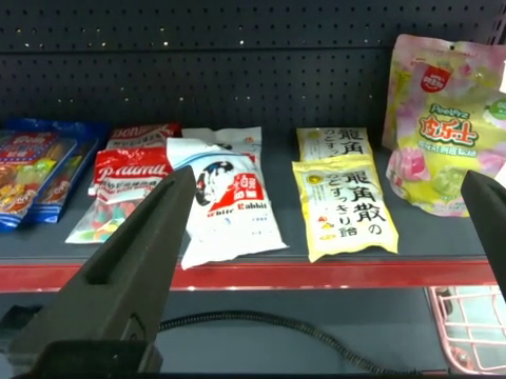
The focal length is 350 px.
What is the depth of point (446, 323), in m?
0.742
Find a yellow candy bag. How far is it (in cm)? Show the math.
Location: (346, 215)
Opposite edges: (303, 215), (383, 200)
Size in the image = sqrt((383 - 303)^2 + (215 - 200)^2) = 81 px
Physical size ≈ 11.5 cm
Distance from the camera = focal length * physical size / size in the image = 350 * 11.5 / 81 = 49.7 cm
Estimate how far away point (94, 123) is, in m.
0.596
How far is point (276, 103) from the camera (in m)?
0.588
